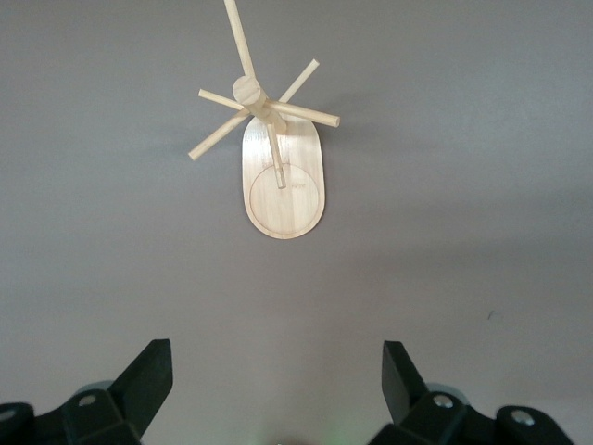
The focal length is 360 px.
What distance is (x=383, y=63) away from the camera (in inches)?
22.95

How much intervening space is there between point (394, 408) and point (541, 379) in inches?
27.54

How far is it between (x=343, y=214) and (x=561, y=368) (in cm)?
49.4

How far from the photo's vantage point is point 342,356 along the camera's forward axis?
2.159 ft

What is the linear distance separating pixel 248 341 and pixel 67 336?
342 millimetres

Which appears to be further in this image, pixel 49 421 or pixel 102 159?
pixel 102 159

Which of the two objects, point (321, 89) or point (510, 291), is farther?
point (510, 291)

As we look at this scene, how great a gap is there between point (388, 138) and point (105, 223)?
0.515 m

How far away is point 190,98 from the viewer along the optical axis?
59.8 centimetres

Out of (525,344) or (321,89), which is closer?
(321,89)

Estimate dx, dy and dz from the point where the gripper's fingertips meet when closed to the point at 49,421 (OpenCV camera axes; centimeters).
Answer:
(-6.1, -0.7, -6.2)

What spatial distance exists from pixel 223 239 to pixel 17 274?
1.278ft

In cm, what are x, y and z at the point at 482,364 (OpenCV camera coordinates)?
(33.6, 25.4, 65.5)

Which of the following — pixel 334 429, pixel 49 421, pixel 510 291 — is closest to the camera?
pixel 49 421

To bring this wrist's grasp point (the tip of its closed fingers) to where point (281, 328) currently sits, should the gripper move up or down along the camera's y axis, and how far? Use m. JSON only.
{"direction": "down", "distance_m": 0.124}

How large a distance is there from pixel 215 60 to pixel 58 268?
463mm

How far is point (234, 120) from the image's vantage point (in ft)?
1.161

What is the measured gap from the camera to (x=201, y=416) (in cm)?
68.4

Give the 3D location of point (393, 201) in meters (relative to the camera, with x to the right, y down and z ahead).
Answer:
(0.161, -0.043, 0.615)

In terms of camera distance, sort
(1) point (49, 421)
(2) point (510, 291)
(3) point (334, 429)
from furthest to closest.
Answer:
(3) point (334, 429) > (2) point (510, 291) > (1) point (49, 421)

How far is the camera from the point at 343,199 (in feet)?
2.023

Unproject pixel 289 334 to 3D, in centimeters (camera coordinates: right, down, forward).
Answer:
(-1.8, 19.6, 65.5)

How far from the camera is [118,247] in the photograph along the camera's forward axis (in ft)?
2.096

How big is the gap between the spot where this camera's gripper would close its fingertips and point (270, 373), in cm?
54.7

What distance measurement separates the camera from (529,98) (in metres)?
0.586

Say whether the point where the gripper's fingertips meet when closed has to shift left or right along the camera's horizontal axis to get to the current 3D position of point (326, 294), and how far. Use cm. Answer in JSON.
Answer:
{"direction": "right", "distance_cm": 5.9}

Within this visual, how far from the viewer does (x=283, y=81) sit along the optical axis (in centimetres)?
59.1
